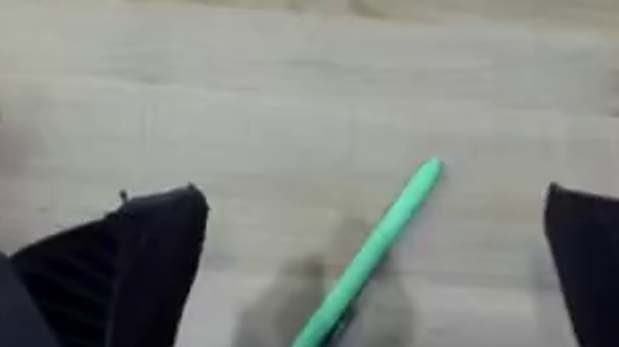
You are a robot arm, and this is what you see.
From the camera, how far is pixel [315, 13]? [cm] 38.9 centimetres
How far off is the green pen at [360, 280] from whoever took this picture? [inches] 13.6 inches
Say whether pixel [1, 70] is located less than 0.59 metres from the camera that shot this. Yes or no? Yes
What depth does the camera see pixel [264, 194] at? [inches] 14.3 inches
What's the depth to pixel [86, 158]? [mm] 372 millimetres
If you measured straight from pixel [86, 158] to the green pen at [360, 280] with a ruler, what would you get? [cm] 14.5 centimetres
